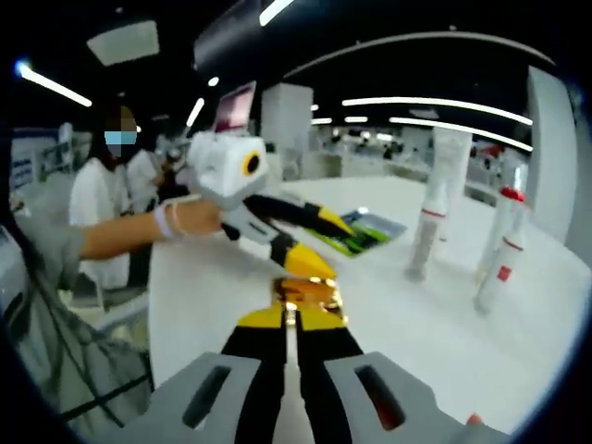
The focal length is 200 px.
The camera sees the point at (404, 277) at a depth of two hundred ten millimetres.
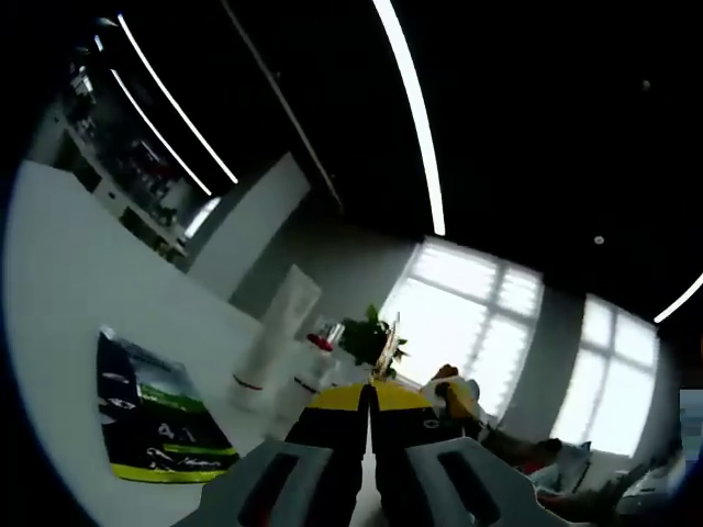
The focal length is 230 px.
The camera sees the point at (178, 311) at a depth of three hundred sixty millimetres.
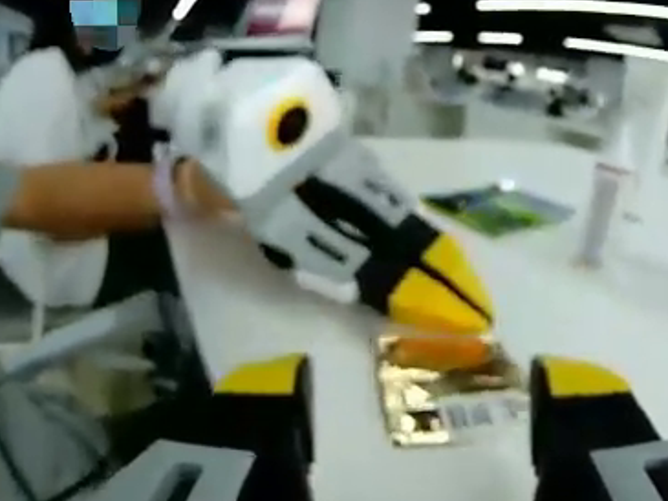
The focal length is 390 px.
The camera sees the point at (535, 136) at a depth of two thousand five hundred eighty-seven millimetres.
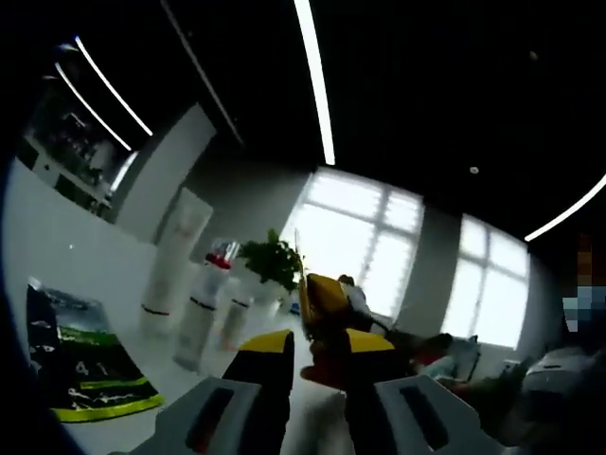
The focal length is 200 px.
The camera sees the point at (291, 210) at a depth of two thousand seven hundred eighty-eight millimetres.
